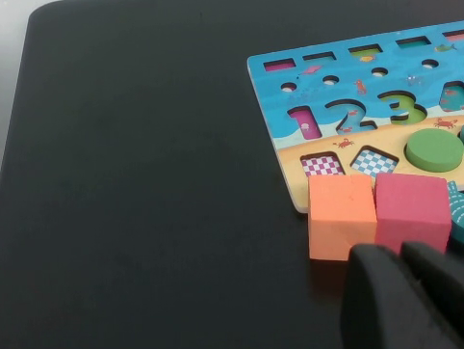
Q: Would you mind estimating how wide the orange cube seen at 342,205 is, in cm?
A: About 3 centimetres.
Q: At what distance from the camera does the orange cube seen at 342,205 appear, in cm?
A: That's 32 centimetres.
